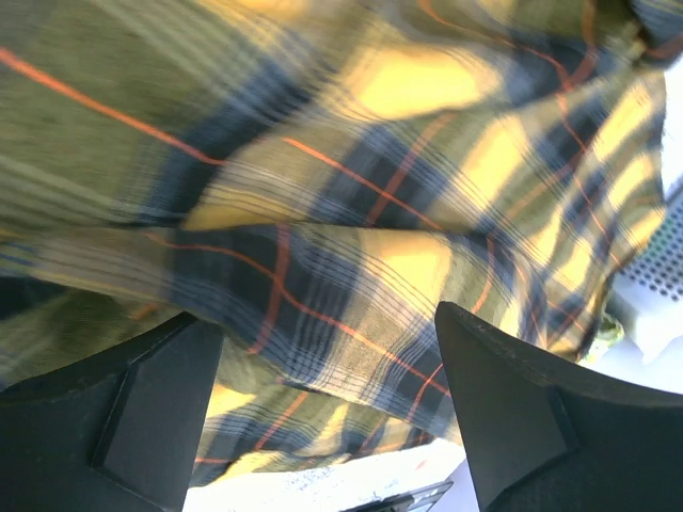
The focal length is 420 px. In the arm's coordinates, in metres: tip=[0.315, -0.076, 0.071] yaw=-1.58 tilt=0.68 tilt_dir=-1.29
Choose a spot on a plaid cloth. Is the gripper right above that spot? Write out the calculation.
Plaid cloth: at (300, 173)
Where the gripper would land: (310, 292)
Error right in the picture ≈ 0.023 m, after correcting for the viewing angle (in raw pixels, the point is left of the landing spot)
Error up in the picture ≈ 0.025 m
Picture right, in the arm's axes = (cos(yaw), sin(yaw)) = (cos(-1.58), sin(-1.58)) = (-0.009, -1.000)
Picture up, in the arm's axes = (-sin(yaw), cos(yaw)) = (1.000, -0.009)
Move = error right · picture right + error up · picture up = 0.023 · (-0.009, -1.000) + 0.025 · (1.000, -0.009) = (0.025, -0.023) m
Target = tip + move = (0.315, -0.076) + (0.025, -0.023) = (0.340, -0.099) m
Distance to move = √(0.025² + (-0.023)²) = 0.034 m
Lined up (within 0.02 m)? 0.034 ≥ 0.02, so no
